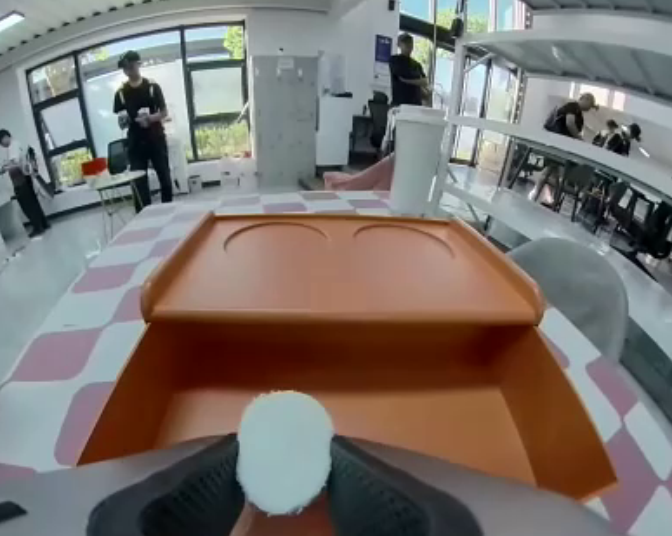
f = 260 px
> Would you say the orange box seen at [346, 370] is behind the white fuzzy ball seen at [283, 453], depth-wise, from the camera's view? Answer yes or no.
yes
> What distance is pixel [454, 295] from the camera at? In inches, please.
It's 6.1 in away.
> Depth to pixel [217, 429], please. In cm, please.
It's about 12.9 cm away.
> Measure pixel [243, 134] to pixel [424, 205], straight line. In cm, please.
Somewhere around 437.0 cm.
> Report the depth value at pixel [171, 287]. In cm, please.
Approximately 13.6 cm.
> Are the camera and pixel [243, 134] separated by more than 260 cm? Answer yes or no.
yes
